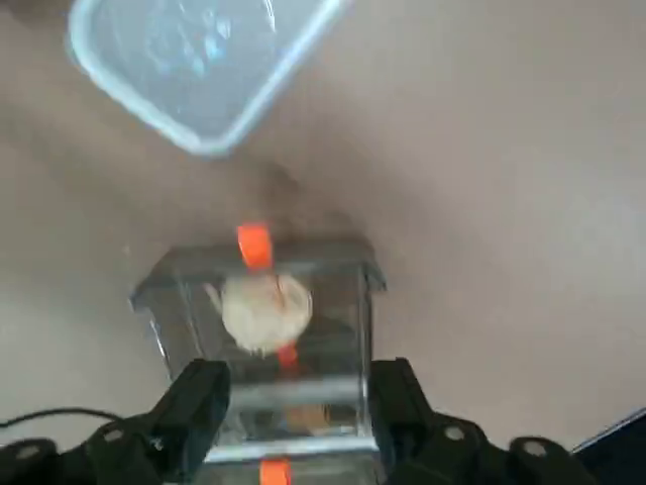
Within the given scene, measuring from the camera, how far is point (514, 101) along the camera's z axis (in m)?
0.24

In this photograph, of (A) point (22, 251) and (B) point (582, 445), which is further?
(B) point (582, 445)

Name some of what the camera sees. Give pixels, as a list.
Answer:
- clear drawer (260, 334)

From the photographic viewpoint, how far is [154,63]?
233 mm

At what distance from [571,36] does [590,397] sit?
0.32 meters

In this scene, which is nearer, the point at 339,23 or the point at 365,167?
the point at 339,23

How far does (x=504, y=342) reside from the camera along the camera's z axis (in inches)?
13.19

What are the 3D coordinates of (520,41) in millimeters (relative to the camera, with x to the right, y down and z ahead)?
(115, -122, 230)

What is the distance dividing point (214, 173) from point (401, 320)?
187 mm

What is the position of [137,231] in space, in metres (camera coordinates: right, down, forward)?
(-0.138, -0.011, 0.284)

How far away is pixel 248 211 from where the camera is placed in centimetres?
27.8

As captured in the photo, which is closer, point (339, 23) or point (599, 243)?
point (339, 23)

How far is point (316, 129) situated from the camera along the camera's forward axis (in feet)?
0.83

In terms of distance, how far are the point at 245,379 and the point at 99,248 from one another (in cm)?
14.7

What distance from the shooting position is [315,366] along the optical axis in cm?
29.4

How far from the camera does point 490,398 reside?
1.203 ft

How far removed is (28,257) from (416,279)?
29.6 cm

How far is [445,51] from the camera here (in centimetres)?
23.2
